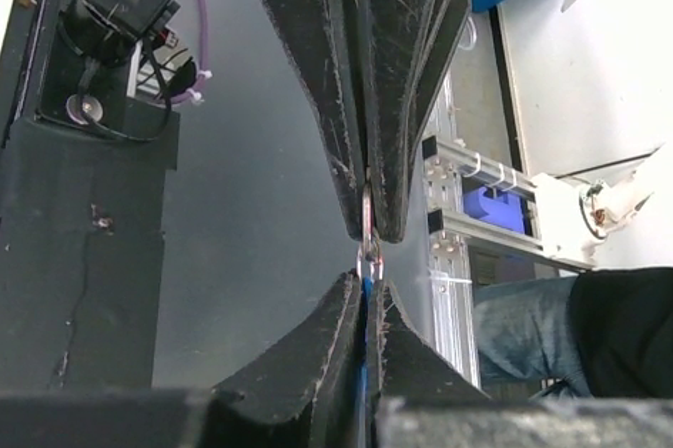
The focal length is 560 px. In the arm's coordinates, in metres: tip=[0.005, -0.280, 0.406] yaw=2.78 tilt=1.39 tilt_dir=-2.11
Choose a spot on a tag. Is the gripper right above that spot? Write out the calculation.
Tag: at (367, 297)
Going straight down, the gripper lands at: (21, 405)
Error right in the image ≈ -0.013 m (measured parallel to the ground, though from here the point appears right of the landing spot)
Error up in the image ≈ -0.008 m (measured parallel to the ground, though from here the point appears above the landing spot)
Image right, in the arm's axes = (cos(yaw), sin(yaw)) = (cos(2.78), sin(2.78)) = (-0.935, 0.354)
Image up, in the arm's axes = (-sin(yaw), cos(yaw)) = (-0.354, -0.935)
Move = error right * image right + error up * image up = -0.013 * (-0.935, 0.354) + (-0.008) * (-0.354, -0.935) = (0.015, 0.003) m
Goal = tip + move = (0.005, -0.280) + (0.015, 0.003) = (0.020, -0.277) m
Length of the move = sqrt(0.015^2 + 0.003^2) = 0.015 m
Lined up (within 0.02 m)? 0.015 < 0.02, so yes
